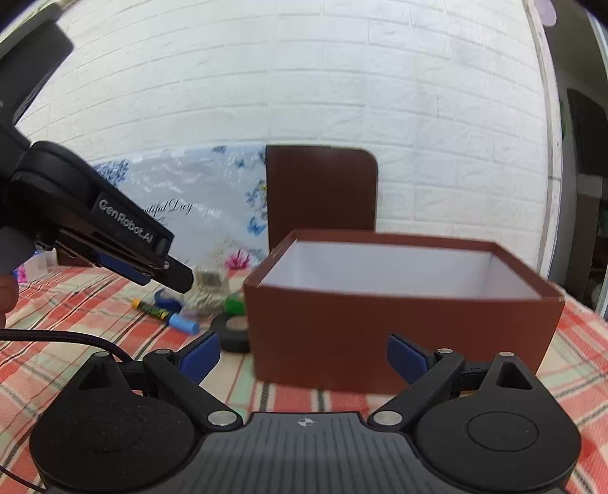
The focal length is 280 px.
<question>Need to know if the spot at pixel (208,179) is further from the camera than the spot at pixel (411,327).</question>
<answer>yes</answer>
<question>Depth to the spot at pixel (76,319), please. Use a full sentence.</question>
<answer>Measured from the camera, the spot at pixel (76,319) is 0.309 m away.</answer>
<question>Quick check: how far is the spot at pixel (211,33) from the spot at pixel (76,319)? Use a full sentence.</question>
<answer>In the real scene, the spot at pixel (211,33) and the spot at pixel (76,319) are separated by 0.605 m, point to point.</answer>
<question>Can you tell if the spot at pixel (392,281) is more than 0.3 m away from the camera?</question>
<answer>yes</answer>
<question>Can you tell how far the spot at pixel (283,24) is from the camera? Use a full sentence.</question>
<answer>From where the picture was taken, the spot at pixel (283,24) is about 0.418 m away.</answer>
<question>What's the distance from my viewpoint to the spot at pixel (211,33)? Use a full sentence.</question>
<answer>As far as I can tell, the spot at pixel (211,33) is 0.421 m from the camera.</answer>
